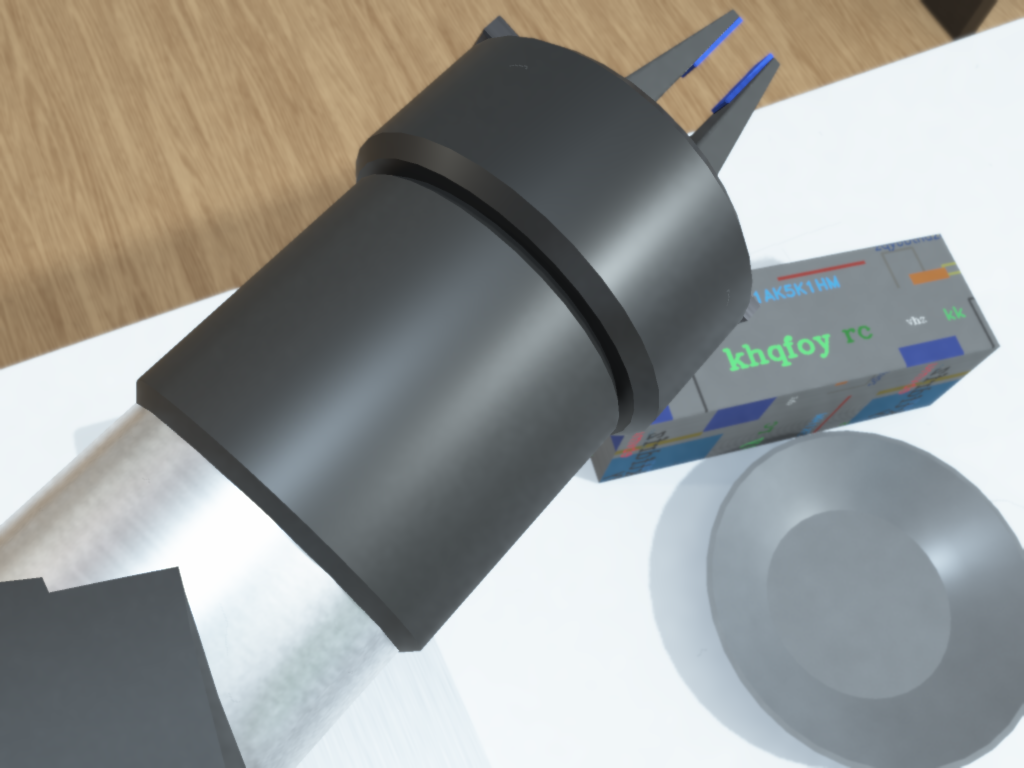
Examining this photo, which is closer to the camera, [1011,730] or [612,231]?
[612,231]

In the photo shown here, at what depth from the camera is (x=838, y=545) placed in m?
0.50

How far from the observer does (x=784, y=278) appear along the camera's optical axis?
487mm

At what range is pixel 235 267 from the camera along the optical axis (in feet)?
4.82

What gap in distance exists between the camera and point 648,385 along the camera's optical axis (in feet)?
0.62

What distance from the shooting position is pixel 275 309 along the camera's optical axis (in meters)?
0.17

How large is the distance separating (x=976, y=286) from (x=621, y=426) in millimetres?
464

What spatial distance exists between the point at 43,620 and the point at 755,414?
1.242 feet

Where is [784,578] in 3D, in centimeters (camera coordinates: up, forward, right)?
(-9.8, 49.3, 13.7)

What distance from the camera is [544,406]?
175mm

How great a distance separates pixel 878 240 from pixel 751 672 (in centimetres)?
28.5

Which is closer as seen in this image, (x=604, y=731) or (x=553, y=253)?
(x=553, y=253)

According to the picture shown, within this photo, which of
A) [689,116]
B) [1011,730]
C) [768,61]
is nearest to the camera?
[768,61]

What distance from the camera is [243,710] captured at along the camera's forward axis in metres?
0.15

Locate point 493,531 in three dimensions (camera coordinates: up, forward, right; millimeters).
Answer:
(-27, 177, -3)

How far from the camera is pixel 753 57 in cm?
176.6

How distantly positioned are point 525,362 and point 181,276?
1.38 meters
